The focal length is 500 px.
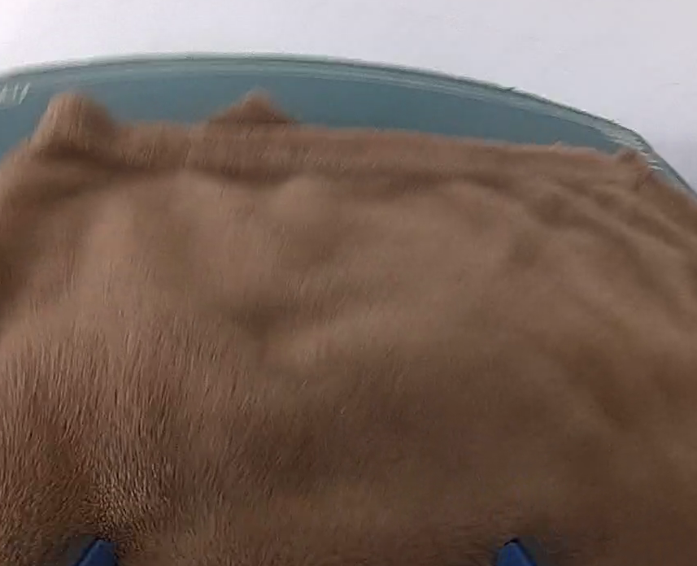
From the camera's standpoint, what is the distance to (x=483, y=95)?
1.634 ft

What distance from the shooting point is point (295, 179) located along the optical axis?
0.767 ft

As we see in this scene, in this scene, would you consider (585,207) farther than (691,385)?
Yes

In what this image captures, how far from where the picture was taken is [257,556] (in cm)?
10.5

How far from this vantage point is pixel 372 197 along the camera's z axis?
0.770 feet

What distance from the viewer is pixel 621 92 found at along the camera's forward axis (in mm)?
577

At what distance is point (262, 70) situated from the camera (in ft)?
1.395

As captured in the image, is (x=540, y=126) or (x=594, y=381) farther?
(x=540, y=126)

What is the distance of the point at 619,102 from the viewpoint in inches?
23.20

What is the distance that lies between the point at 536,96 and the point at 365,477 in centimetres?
56.3

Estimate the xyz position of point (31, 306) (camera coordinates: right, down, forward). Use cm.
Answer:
(-10.5, 0.3, 14.3)

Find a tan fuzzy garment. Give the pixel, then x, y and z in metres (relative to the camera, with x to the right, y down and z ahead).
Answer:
[315, 374], at (-0.010, 0.026, 0.143)

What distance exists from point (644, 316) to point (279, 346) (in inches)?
6.87

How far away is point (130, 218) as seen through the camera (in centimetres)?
18.4

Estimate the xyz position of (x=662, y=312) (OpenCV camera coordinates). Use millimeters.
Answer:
(161, 6, 222)

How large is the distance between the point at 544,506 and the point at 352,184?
0.166 meters

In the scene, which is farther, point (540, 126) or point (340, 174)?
point (540, 126)

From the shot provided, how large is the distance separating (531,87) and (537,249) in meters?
0.413
